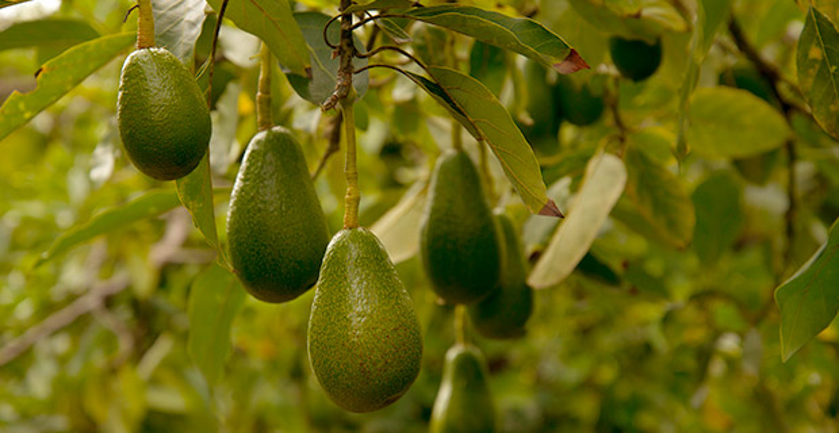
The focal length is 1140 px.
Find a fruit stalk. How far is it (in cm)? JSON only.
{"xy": [264, 91], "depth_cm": 77.5}
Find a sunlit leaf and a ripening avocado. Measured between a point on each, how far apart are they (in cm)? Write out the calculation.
Sunlit leaf: pixel (581, 221), depth ≈ 90.3 cm
Ripening avocado: pixel (363, 325), depth ≈ 65.8 cm
Difference across the image ≈ 17.1 cm
Depth difference = 90.3 − 65.8 = 24.5 cm
Distance = √(difference across the image² + depth difference²) = √(17.1² + 24.5²) = 29.9 cm
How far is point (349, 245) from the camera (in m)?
0.684
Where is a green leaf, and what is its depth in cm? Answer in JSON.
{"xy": [498, 137], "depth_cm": 70.7}
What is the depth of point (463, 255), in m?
0.860
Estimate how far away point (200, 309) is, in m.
0.951
